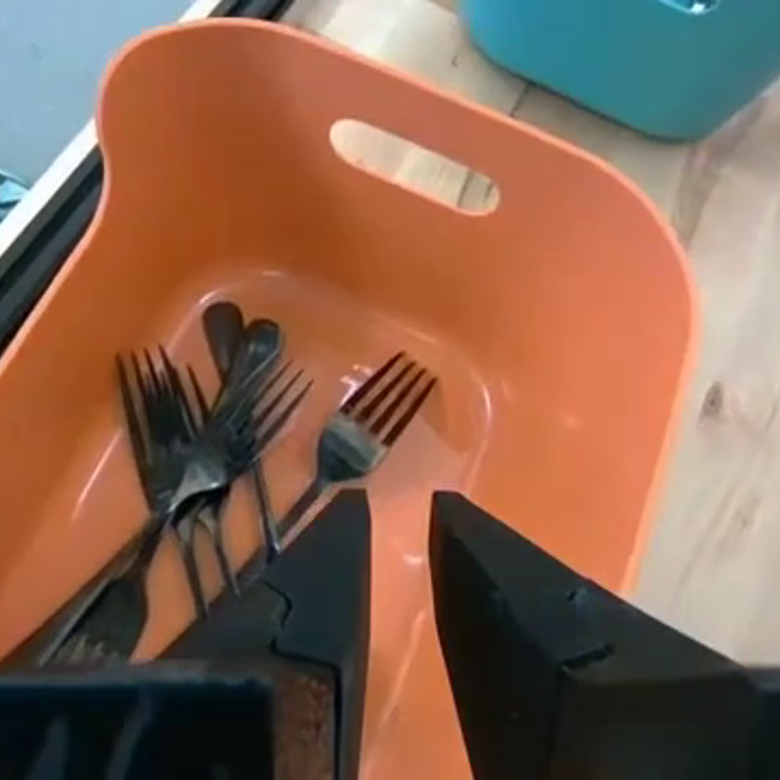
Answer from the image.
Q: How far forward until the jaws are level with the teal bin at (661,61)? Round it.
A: 25 cm
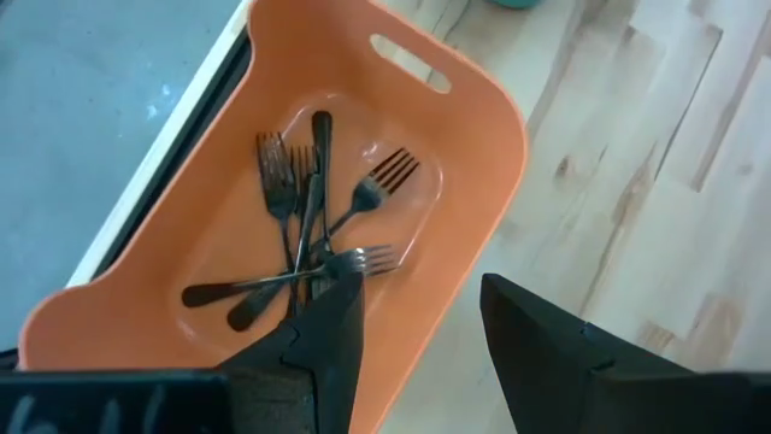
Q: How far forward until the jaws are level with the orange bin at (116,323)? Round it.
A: 11 cm
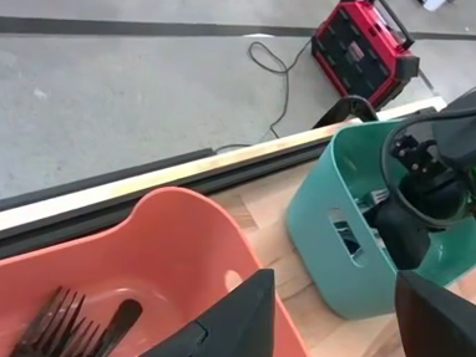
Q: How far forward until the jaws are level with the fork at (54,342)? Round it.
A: 13 cm
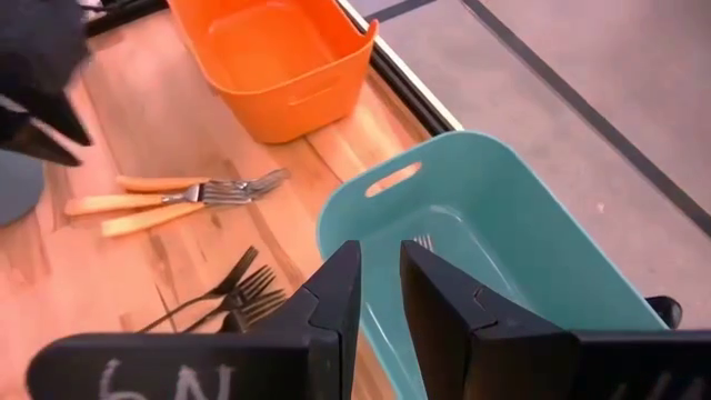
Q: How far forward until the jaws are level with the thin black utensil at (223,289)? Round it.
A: 22 cm
